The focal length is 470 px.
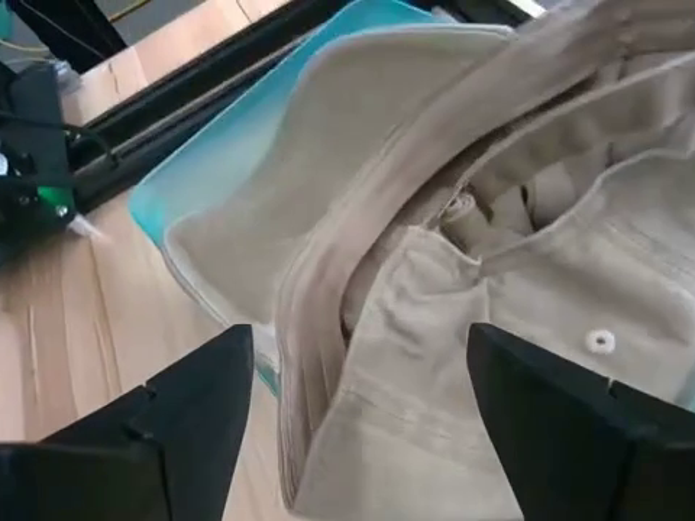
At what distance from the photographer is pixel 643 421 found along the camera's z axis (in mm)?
65

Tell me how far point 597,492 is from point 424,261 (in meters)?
0.100

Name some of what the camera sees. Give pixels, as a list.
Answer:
- beige hat (488,275)

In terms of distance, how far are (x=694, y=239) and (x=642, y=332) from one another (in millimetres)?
34

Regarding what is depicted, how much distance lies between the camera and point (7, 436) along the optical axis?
27.9cm

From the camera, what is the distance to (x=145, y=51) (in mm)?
441

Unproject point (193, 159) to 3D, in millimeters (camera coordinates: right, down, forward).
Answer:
(-86, -56, 257)

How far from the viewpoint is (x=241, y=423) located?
92mm

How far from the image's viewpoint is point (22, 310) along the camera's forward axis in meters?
0.329

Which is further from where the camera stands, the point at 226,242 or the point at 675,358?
the point at 226,242

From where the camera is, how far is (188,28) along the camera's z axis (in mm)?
436

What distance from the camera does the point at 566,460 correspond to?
73 millimetres

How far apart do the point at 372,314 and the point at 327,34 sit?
0.635ft

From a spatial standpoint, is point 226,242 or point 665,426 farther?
point 226,242

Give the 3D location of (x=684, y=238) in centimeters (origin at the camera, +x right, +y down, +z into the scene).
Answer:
(11.1, -0.7, 15.9)

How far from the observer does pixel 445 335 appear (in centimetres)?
15.8

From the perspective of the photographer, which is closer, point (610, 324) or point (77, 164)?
point (610, 324)

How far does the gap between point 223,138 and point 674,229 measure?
0.707ft
